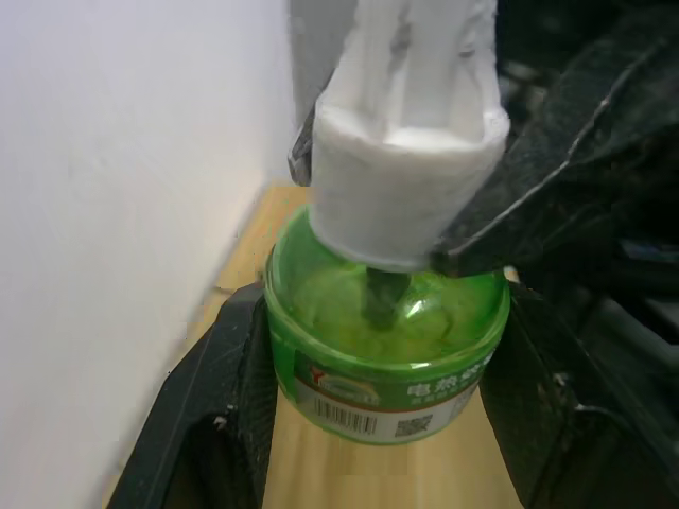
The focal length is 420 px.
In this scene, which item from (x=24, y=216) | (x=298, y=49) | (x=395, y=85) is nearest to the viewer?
(x=395, y=85)

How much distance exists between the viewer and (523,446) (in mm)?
67

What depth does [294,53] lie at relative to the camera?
67.2 centimetres

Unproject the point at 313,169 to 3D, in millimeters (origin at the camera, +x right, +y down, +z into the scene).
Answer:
(-4, -12, 59)

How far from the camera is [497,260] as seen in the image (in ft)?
0.189

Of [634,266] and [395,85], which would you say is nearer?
[395,85]

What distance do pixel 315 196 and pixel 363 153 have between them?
1.2cm

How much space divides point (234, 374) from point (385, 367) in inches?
0.88

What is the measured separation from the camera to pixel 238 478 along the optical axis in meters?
0.061

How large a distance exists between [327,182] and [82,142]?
0.790 feet

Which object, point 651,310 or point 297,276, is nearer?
point 297,276

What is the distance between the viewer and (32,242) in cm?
21.0

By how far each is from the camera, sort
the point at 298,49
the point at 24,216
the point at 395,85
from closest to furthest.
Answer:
1. the point at 395,85
2. the point at 24,216
3. the point at 298,49

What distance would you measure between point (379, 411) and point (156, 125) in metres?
0.310

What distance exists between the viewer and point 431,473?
0.839 feet

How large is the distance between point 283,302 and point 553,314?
0.149ft

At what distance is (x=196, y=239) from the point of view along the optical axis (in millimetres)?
394

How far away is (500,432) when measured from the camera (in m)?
0.074

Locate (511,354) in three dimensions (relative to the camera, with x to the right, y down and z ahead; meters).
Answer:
(0.029, 0.017, 0.070)

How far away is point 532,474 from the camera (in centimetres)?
6.4

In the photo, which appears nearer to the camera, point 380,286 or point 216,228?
point 380,286

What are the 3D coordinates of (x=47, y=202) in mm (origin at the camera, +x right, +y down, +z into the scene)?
(-153, -26, 218)

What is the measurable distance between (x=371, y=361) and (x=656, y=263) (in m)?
0.939
